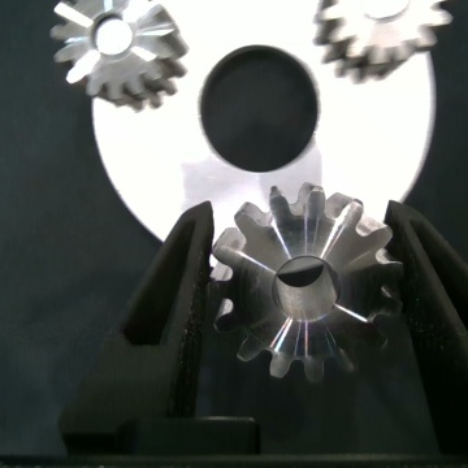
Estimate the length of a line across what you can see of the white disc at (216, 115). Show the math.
Real size ≈ 14.1 cm
Edges: (94, 124), (433, 100)
Apparent size = sqrt((433 - 94)^2 + (124 - 100)^2) = 340 px
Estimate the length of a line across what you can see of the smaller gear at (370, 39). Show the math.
Real size ≈ 4.3 cm
Edges: (317, 39), (434, 39)
Apparent size = 434 - 317 = 117 px
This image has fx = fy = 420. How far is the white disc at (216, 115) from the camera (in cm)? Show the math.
Distance = focal length * real size / apparent size = 420 * 14.1 / 340 = 17.4 cm
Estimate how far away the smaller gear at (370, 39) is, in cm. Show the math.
Distance = focal length * real size / apparent size = 420 * 4.3 / 117 = 15.4 cm
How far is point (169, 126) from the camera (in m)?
0.177
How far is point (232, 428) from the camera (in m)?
0.060
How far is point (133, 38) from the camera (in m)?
0.142
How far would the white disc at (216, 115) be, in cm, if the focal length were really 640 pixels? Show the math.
Distance = focal length * real size / apparent size = 640 * 14.1 / 340 = 26.5 cm
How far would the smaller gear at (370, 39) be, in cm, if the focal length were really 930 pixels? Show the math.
Distance = focal length * real size / apparent size = 930 * 4.3 / 117 = 34.2 cm
